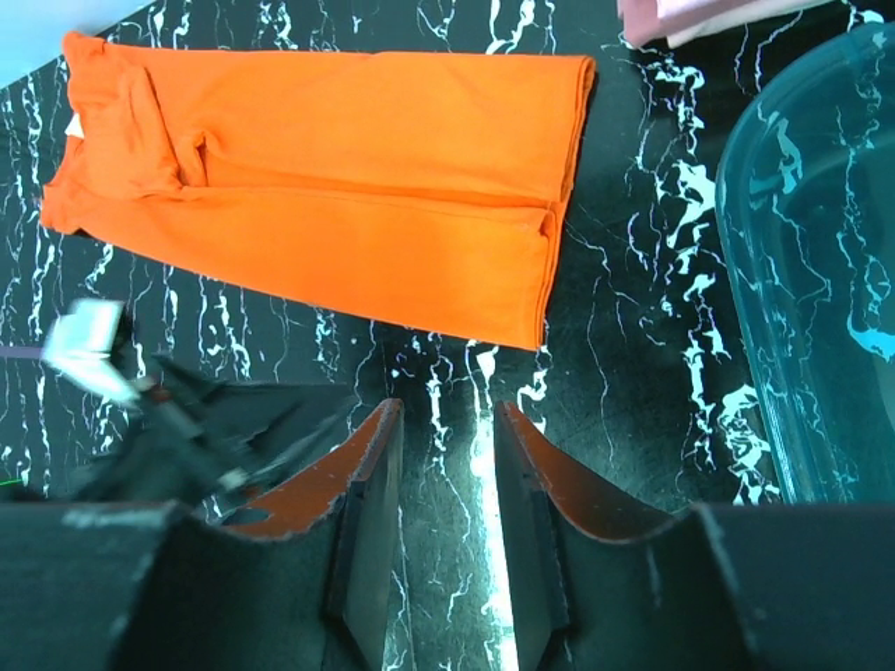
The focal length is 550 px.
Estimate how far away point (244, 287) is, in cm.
51.9
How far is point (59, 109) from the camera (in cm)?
65.9
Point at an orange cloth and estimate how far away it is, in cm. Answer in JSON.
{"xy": [386, 188], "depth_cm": 45.5}
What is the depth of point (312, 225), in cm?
48.2
